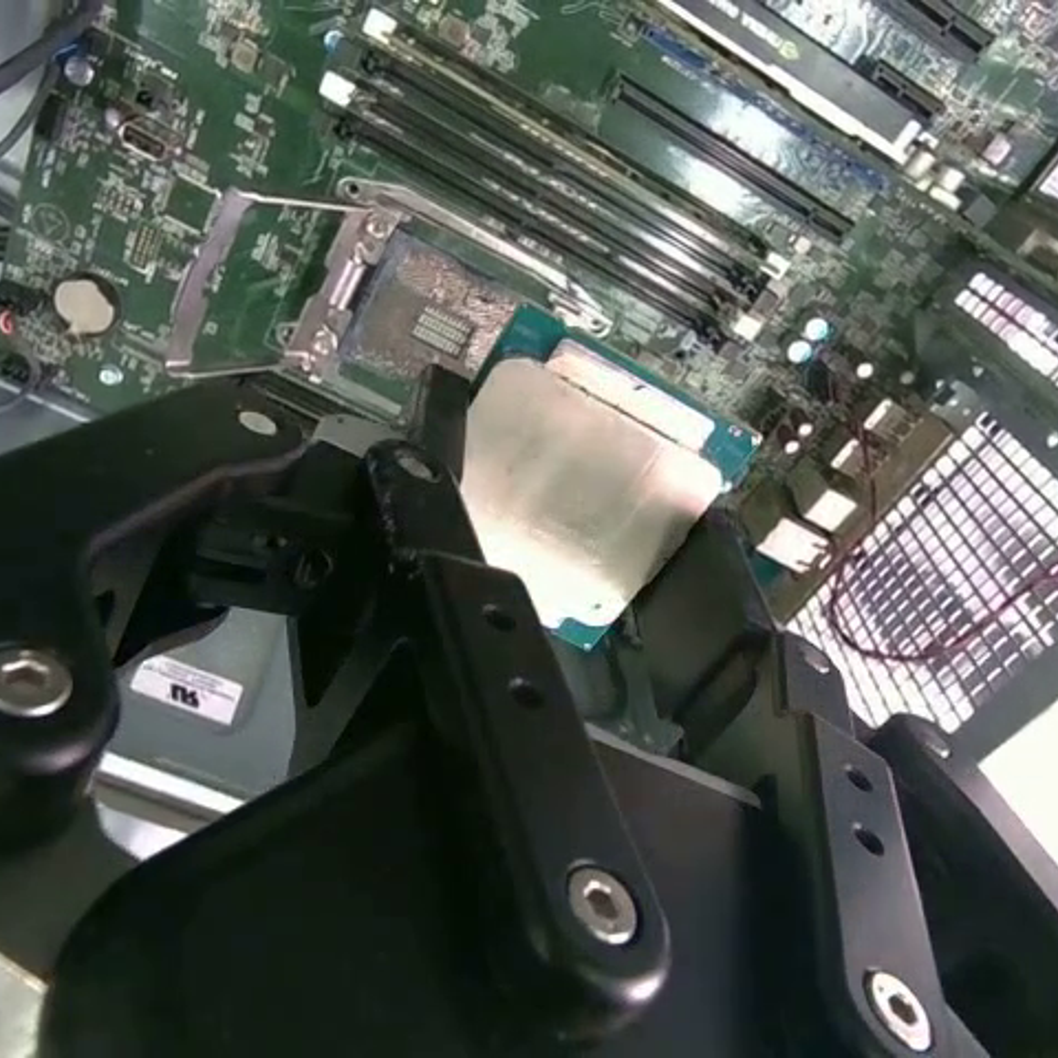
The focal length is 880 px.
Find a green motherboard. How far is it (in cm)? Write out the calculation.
Position in the image: (325, 192)
Edges: (18, 214), (988, 214)
Size in the image = 988 - 18 = 970 px
Actual size ~ 29.7 cm
Depth = focal length * actual size / size in the image = 880 * 29.7 / 970 = 26.9 cm
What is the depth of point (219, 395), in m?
0.108
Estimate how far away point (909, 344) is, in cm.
31.1
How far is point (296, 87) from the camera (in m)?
0.268
